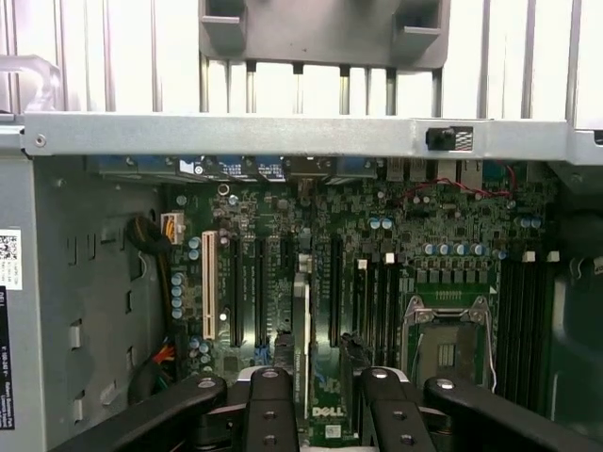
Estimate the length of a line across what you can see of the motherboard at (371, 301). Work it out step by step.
Real size: about 27.6 cm
Opposite edges: (172, 320), (500, 290)
Apparent size = sqrt((500 - 172)^2 + (320 - 290)^2) = 329 px
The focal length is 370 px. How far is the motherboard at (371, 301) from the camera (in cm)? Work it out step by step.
Depth = focal length * real size / apparent size = 370 * 27.6 / 329 = 31.0 cm
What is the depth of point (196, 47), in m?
0.312
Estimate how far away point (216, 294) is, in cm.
29.8
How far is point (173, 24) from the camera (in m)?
0.311
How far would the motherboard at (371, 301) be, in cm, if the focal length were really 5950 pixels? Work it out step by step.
Depth = focal length * real size / apparent size = 5950 * 27.6 / 329 = 499.1 cm
